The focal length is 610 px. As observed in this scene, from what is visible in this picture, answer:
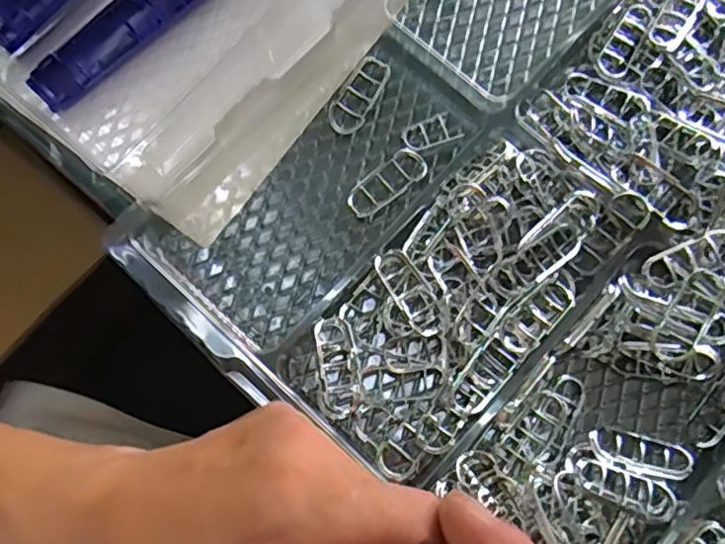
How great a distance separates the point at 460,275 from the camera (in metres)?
0.350

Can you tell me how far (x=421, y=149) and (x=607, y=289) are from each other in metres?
0.134

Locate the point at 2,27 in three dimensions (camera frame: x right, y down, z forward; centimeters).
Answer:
(-22.7, -15.4, 38.4)

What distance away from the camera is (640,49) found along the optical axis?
0.375 meters

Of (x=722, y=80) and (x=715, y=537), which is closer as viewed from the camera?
(x=715, y=537)

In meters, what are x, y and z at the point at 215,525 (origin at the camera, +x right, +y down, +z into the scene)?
(-0.046, 0.079, 0.190)

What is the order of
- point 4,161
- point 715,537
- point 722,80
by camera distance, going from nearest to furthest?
1. point 715,537
2. point 722,80
3. point 4,161

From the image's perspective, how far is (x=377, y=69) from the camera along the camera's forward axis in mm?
384

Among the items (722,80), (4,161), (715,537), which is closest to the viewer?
(715,537)

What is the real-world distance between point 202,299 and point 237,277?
23 mm

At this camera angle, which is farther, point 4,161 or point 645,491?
point 4,161

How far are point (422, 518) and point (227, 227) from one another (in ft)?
0.709

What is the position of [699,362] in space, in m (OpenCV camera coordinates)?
(0.185, 0.050, 0.334)

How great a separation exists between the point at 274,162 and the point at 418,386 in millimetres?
160

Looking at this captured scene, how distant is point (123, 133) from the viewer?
1.256 feet

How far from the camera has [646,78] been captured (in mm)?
374

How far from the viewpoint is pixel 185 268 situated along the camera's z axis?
360mm

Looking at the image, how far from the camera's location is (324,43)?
14.64 inches

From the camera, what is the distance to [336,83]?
0.382m

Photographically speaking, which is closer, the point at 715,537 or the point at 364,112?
the point at 715,537

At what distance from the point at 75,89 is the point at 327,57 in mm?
158

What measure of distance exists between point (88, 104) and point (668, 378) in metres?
0.380

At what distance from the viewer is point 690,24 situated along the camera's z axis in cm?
36.6
